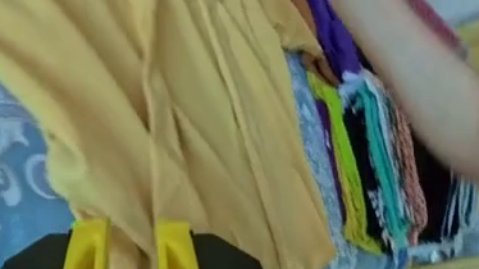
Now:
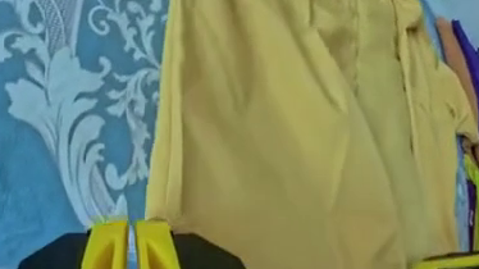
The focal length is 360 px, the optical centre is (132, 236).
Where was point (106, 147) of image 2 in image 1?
out of view
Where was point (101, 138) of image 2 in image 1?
out of view
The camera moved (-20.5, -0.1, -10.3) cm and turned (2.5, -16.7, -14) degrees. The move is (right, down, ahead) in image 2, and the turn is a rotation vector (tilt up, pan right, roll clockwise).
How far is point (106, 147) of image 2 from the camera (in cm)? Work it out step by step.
Same point in image 1: out of view, so can't triangulate
Depth by eye: about 25.3 cm
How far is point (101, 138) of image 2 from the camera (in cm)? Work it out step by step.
Same point in image 1: out of view, so can't triangulate
Depth by eye: about 25.3 cm
